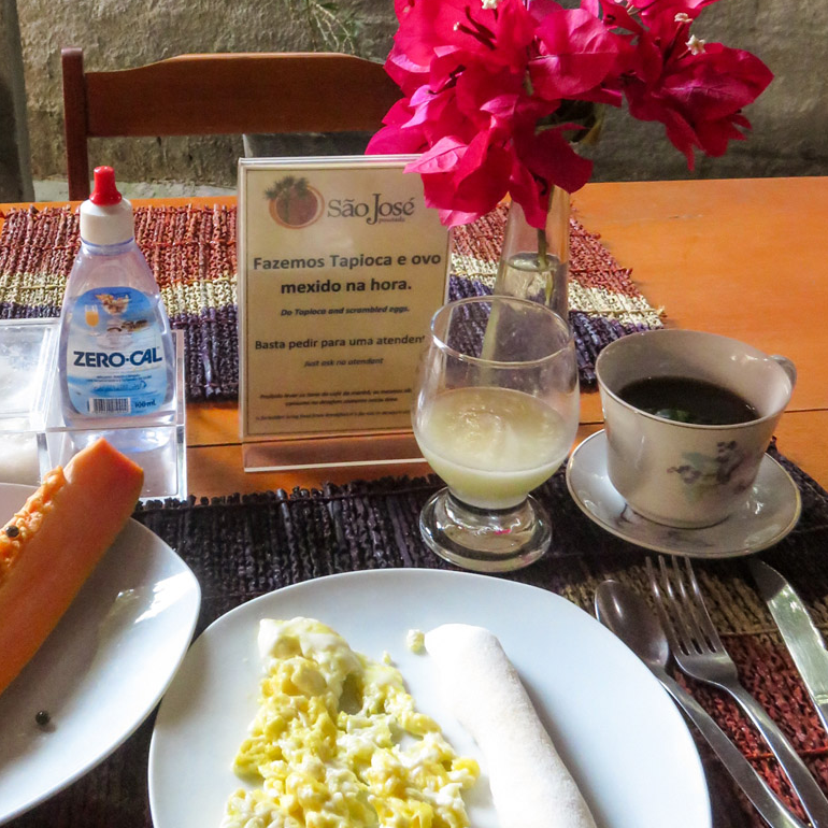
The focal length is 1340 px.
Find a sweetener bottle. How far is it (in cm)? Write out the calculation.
Pixel: (114, 325)
Edges: (100, 167), (123, 448)
Span in pixels = √((123 − 100)² + (448 − 167)²) = 282 px
Real span ≈ 14.3 cm
Distance = focal length × real span / span in pixels = 1340 × 14.3 / 282 = 68.0 cm
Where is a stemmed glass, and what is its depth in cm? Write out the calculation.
Pixel: (494, 426)
Edges: (482, 570), (503, 296)
Span in pixels = √((503 − 482)² + (570 − 296)²) = 275 px
Real span ≈ 13.4 cm
Distance = focal length × real span / span in pixels = 1340 × 13.4 / 275 = 65.3 cm
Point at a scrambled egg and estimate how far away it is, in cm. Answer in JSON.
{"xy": [345, 779], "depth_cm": 53.3}
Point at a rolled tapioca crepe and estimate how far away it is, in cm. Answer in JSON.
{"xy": [529, 786], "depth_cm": 51.3}
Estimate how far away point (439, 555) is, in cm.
66.7
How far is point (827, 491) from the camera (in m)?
0.714
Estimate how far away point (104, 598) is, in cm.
61.2
